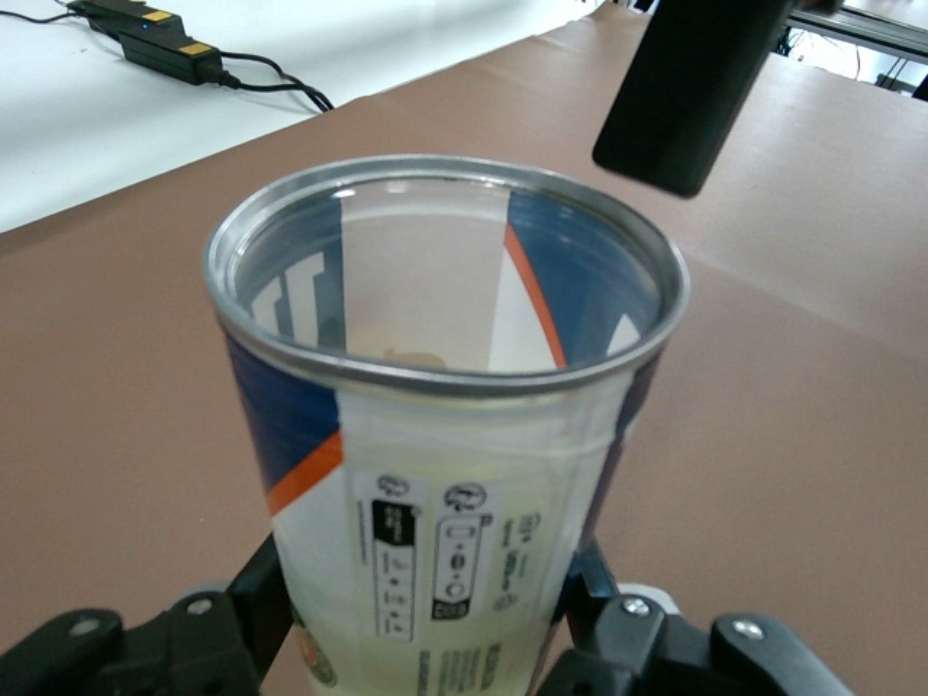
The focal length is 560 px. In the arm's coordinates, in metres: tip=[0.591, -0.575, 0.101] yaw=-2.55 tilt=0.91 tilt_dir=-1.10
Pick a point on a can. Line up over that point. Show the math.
Can: at (435, 435)
Going straight down, the gripper lands at: (413, 679)
Offset right in the image ≈ -0.007 m (measured in the arm's xy plane; from this camera angle, the point appears right of the landing spot)
Offset up in the image ≈ -0.025 m (measured in the arm's xy plane; from this camera angle, the point appears above the landing spot)
Image right, in the arm's axes = (cos(yaw), sin(yaw)) = (cos(-2.55), sin(-2.55)) = (-0.830, -0.558)
Image up, in the arm's axes = (-sin(yaw), cos(yaw)) = (0.558, -0.830)
Move = offset right · image right + offset up · image up = -0.007 · (-0.830, -0.558) + (-0.025) · (0.558, -0.830) = (-0.008, 0.025) m
Goal = tip + move = (0.591, -0.575) + (-0.008, 0.025) = (0.583, -0.550) m
Distance to move = √((-0.008)² + 0.025²) = 0.026 m
Already lined up (within 0.02 m)? 0.026 ≥ 0.02, so no
